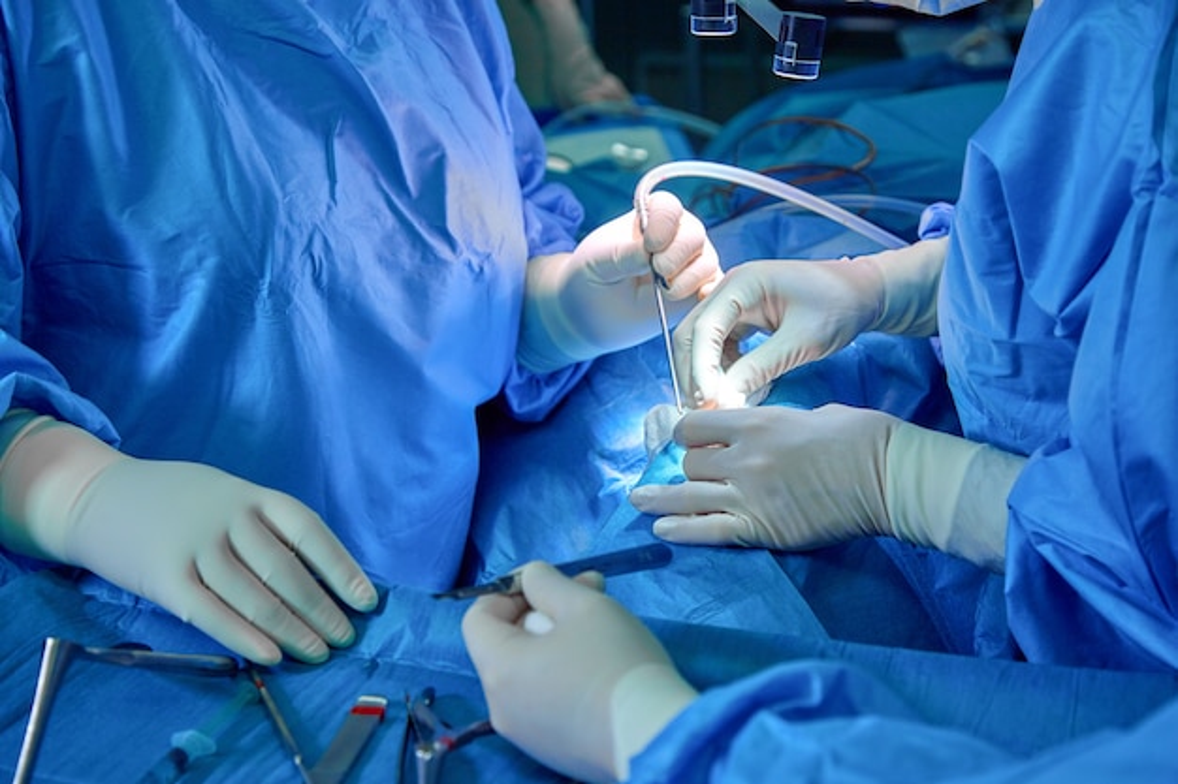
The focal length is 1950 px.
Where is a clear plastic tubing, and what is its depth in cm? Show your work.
Position in the image: (764, 188)
Endpoints: (648, 172), (907, 243)
Size in pixels = sqrt((907 - 648)^2 + (243 - 172)^2) = 269 px
Actual size: about 18.7 cm
Distance from the camera = focal length * actual size / size in pixels = 1950 * 18.7 / 269 = 135.6 cm
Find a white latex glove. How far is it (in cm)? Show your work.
Position in the image: (830, 484)
Endpoints: (638, 487), (1007, 491)
Size in pixels = sqrt((1007 - 638)^2 + (491 - 487)^2) = 369 px
Actual size: about 21.4 cm
Distance from the camera = focal length * actual size / size in pixels = 1950 * 21.4 / 369 = 113.1 cm
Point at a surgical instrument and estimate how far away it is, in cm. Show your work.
Position in the image: (576, 568)
Endpoints: (435, 596), (670, 551)
Size in pixels = sqrt((670 - 435)^2 + (596 - 551)^2) = 239 px
Actual size: about 13.6 cm
Distance from the camera = focal length * actual size / size in pixels = 1950 * 13.6 / 239 = 111.0 cm
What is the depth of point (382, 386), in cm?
124.4
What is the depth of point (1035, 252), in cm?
102.7
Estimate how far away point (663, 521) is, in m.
1.154
